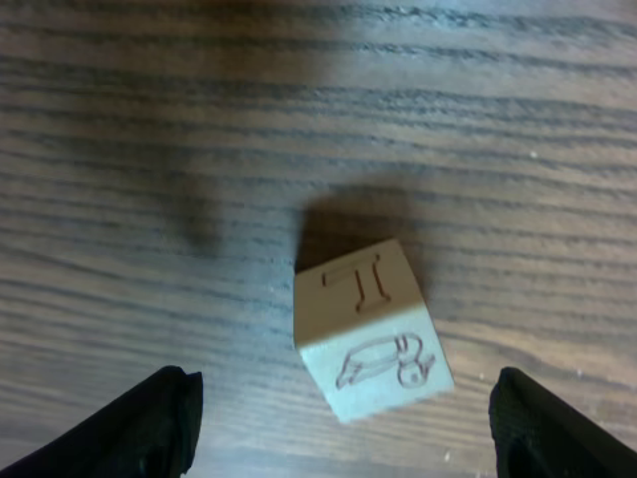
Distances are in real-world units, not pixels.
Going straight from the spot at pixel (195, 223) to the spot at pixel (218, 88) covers 3.5 centimetres.
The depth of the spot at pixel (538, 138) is 10.7 centimetres.
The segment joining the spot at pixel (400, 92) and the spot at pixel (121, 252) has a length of 8.4 centimetres.
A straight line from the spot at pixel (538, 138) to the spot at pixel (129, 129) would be 10.0 centimetres long.
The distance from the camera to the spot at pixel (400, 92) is 10.1 centimetres.
